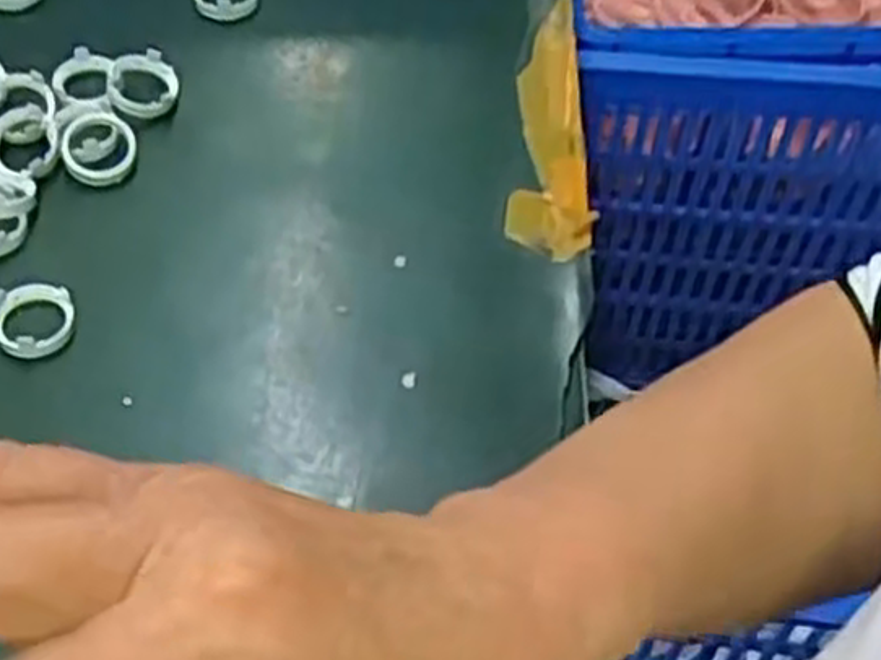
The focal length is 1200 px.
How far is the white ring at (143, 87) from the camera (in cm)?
45.6
